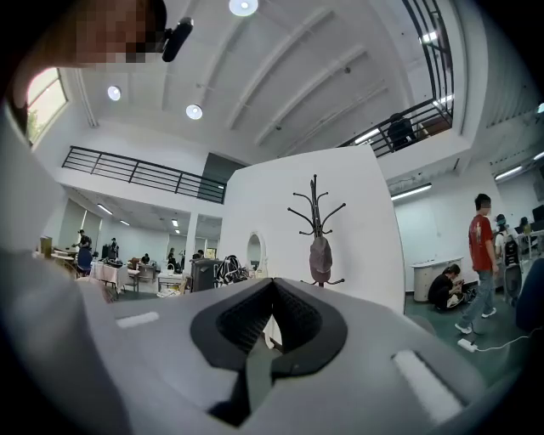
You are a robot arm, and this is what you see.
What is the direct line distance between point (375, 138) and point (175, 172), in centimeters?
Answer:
Best guess: 592.3 centimeters.
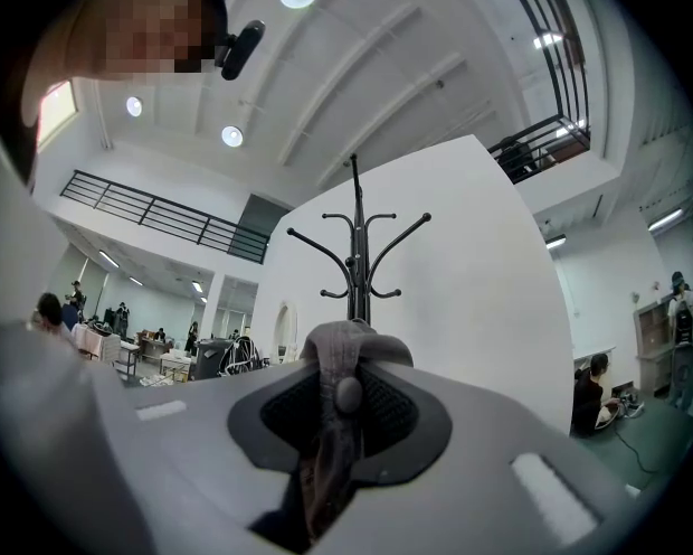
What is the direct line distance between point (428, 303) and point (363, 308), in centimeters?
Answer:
Best guess: 28.4 centimeters.
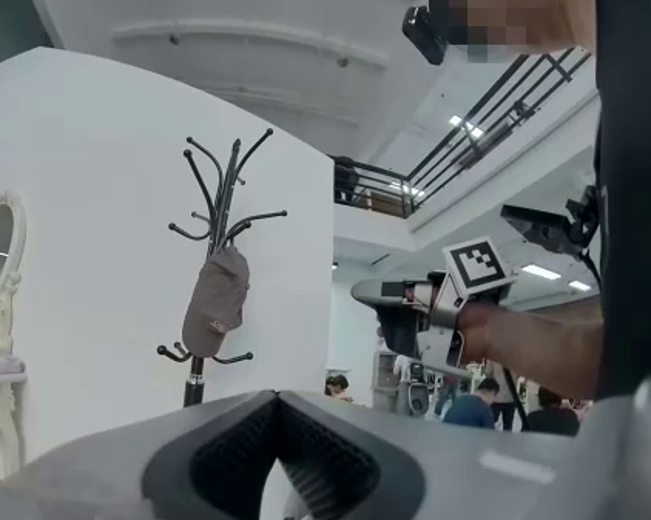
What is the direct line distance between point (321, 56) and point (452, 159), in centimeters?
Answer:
Best guess: 304.4 centimeters.
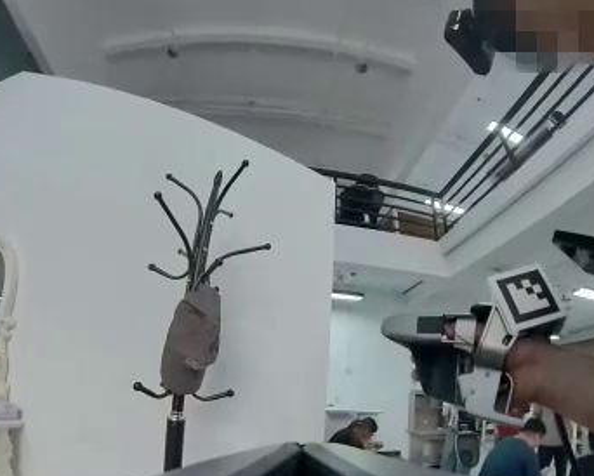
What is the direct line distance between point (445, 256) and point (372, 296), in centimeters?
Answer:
Best guess: 134.7 centimeters.
